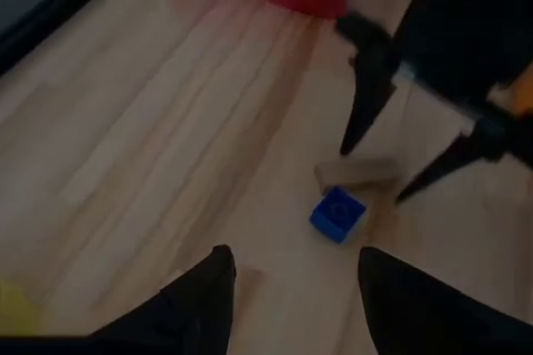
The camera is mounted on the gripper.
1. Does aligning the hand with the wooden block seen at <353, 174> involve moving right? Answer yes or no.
Yes.
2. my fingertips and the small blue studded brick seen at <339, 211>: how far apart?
~19.1 centimeters.
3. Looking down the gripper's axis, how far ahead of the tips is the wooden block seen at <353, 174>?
~22.7 centimeters.
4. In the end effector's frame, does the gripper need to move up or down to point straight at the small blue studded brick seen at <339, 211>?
Down.
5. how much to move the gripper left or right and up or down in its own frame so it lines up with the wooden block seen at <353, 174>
6.7 centimeters right and 3.3 centimeters down.
